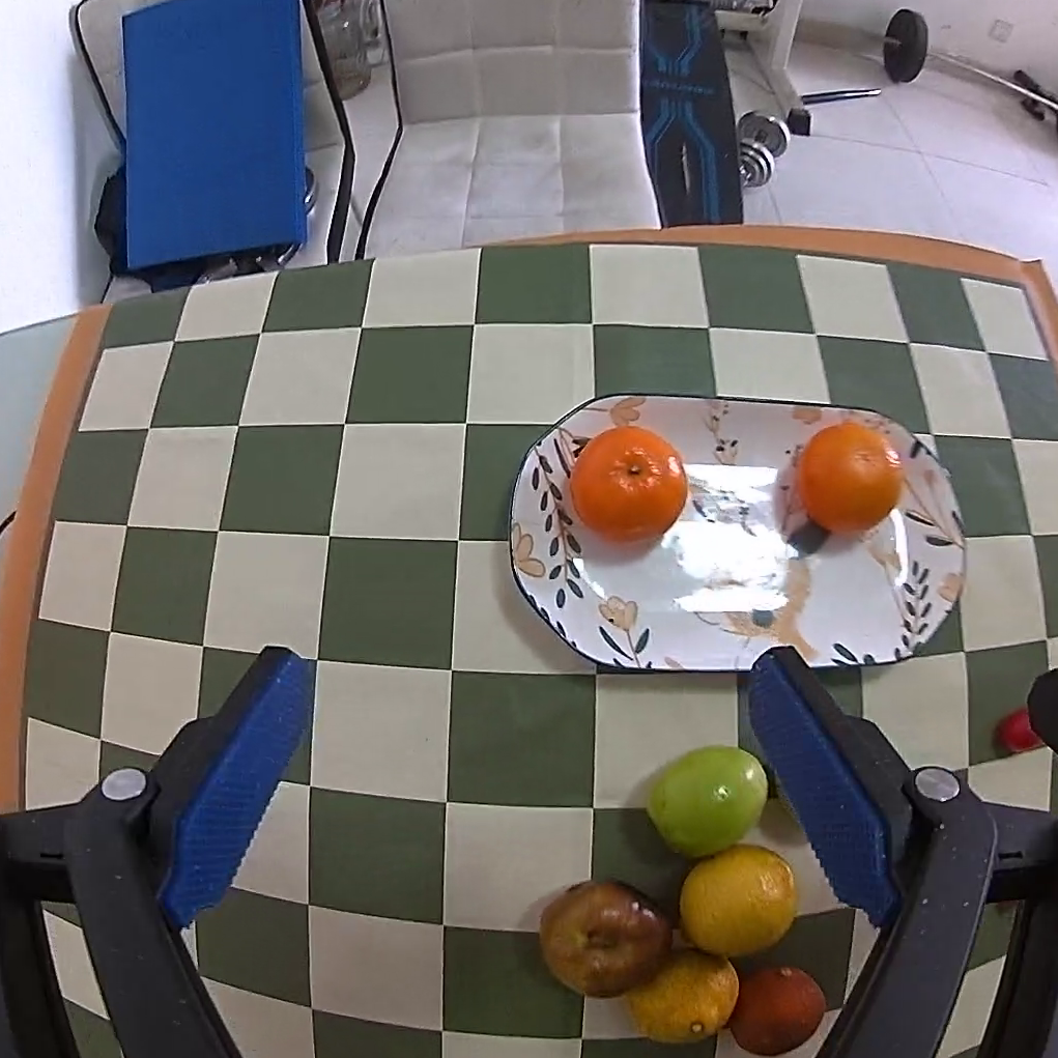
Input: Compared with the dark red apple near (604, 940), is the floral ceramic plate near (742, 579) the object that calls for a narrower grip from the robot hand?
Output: no
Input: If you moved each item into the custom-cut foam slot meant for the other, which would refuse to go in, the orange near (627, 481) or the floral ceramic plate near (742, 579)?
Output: the floral ceramic plate
